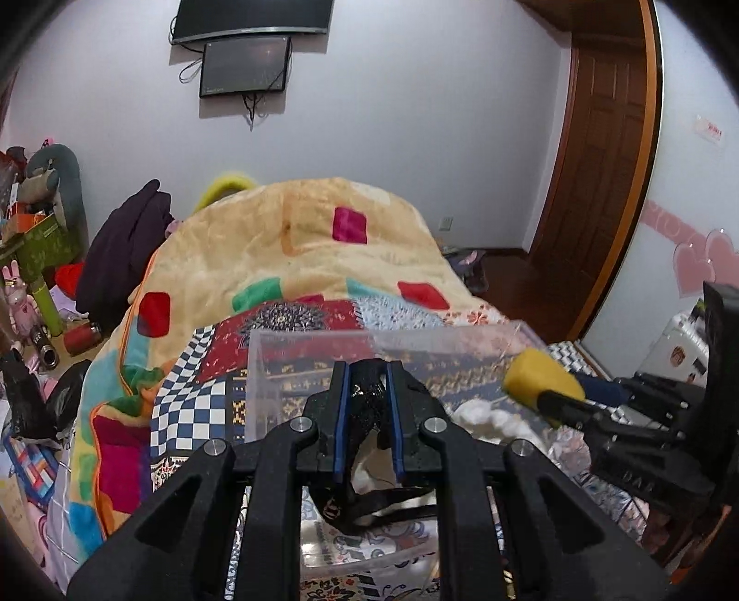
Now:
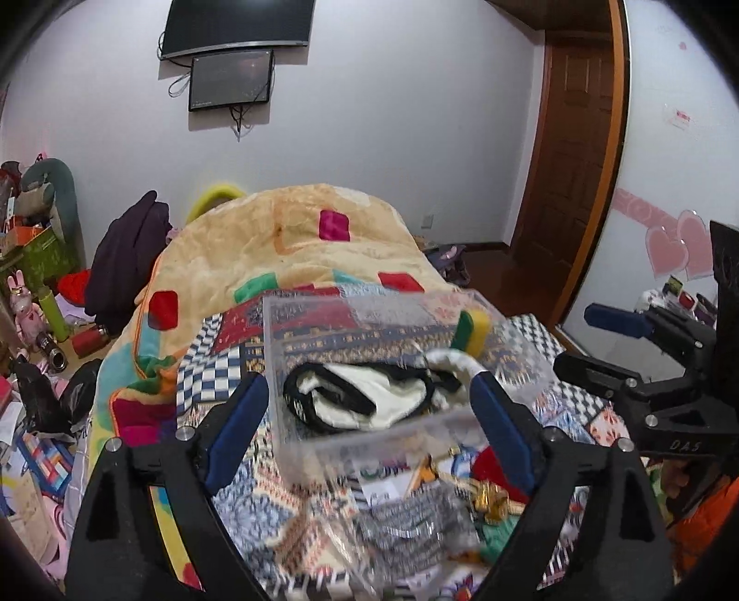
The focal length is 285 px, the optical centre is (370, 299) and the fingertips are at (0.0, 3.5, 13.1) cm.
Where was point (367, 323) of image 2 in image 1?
[386, 351]
